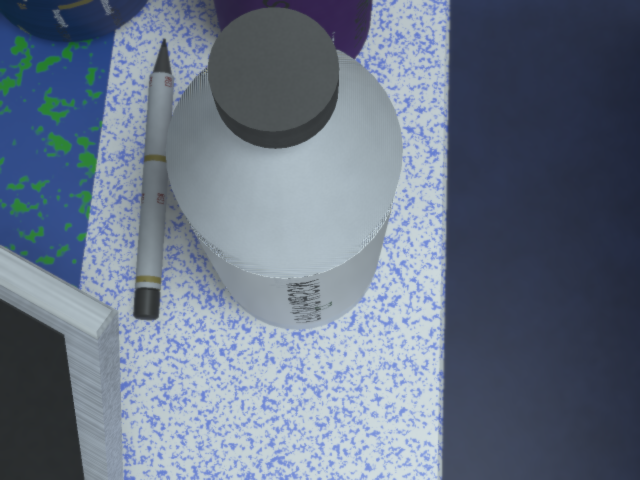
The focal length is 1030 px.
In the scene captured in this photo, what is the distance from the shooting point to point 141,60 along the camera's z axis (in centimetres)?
45.1

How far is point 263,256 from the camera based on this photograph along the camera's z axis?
28.5cm

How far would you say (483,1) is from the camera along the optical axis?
133.8 centimetres

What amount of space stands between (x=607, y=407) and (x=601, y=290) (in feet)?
0.46

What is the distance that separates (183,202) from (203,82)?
0.111 ft

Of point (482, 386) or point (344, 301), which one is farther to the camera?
point (482, 386)

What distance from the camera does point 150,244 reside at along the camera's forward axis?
1.386 feet

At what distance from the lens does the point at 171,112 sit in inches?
17.28

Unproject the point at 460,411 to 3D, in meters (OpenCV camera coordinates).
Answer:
(0.167, 0.204, 1.227)

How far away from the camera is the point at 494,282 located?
1.26m

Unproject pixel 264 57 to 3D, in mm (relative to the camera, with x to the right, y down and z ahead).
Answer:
(-13, -42, 235)

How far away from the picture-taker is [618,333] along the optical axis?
49.02 inches

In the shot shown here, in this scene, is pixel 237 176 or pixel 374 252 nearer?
pixel 237 176

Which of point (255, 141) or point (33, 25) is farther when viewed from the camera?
point (33, 25)

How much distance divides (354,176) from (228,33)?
0.184 ft

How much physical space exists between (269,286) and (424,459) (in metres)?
0.13

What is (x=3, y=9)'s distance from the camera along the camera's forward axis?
431 mm
